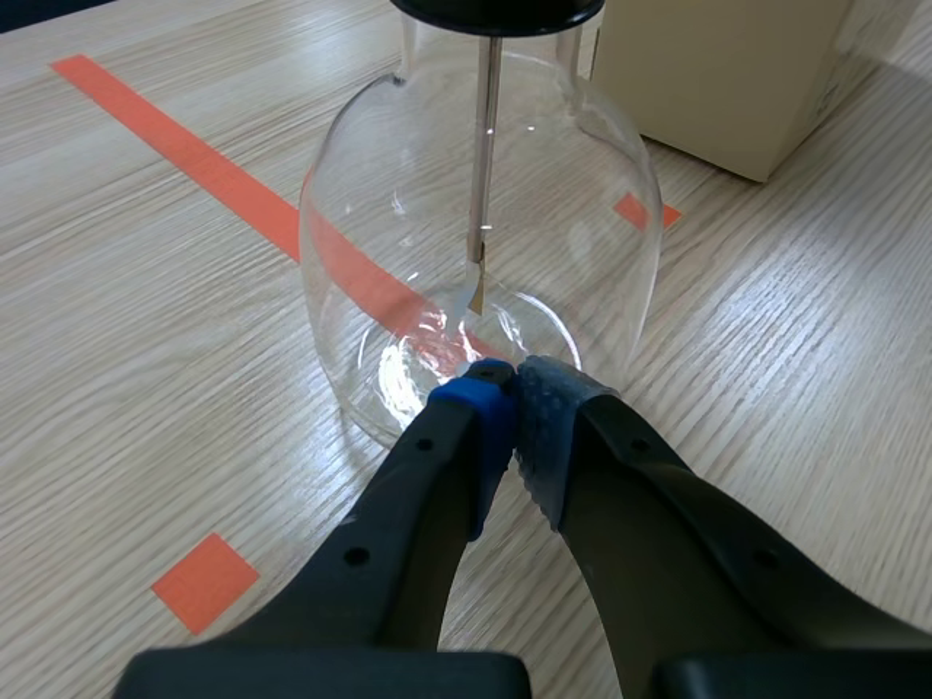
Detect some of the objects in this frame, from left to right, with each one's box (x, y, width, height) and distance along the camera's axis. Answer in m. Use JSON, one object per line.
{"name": "orange tape", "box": [151, 533, 108, 102], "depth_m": 0.151}
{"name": "beige cardboard box", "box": [593, 0, 327, 181], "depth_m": 0.239}

